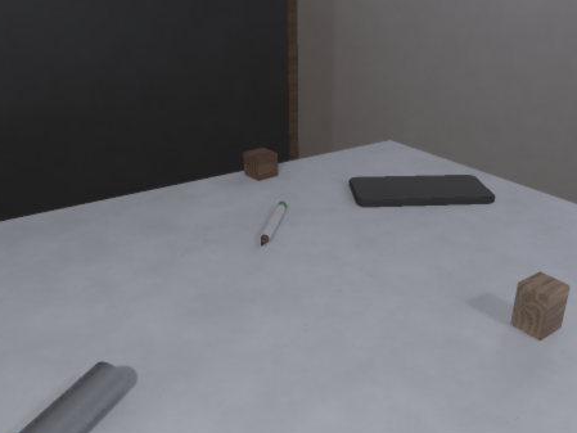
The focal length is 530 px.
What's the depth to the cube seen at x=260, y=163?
59.6 cm
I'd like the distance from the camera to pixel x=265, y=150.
61.5 cm
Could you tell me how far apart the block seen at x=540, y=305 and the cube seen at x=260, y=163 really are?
35.3 cm
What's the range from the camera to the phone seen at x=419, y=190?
54.8 cm
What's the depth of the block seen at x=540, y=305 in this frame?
32.2 cm
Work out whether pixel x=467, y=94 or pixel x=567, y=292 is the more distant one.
pixel x=467, y=94
